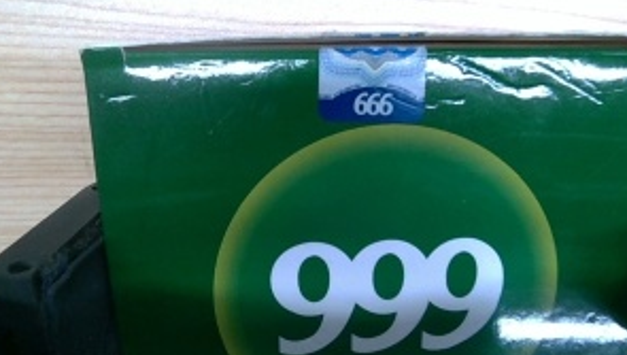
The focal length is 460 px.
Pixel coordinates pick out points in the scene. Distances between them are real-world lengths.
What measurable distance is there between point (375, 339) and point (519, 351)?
0.083 ft

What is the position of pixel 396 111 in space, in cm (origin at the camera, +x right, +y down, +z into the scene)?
(1.2, -1.0, 6.7)

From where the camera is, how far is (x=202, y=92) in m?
0.066

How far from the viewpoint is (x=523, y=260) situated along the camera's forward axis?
7.4cm

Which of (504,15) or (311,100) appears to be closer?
(311,100)

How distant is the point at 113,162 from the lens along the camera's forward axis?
0.069m

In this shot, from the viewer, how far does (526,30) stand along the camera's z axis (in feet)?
0.485

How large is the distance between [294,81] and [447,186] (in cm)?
2.8

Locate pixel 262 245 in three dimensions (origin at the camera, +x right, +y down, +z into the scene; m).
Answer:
(-0.008, 0.011, 0.072)

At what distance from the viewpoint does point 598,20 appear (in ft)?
0.483

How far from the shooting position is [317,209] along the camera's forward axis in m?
0.071

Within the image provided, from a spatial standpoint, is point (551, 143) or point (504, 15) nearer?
point (551, 143)

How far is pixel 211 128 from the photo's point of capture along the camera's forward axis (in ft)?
0.221

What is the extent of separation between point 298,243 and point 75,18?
0.114m

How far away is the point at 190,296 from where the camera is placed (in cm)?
7.4

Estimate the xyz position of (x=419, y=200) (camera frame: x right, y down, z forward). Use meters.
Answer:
(0.016, 0.004, 0.070)

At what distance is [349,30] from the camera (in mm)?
145

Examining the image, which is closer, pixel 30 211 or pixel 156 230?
pixel 156 230

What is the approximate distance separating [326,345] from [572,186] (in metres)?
0.047
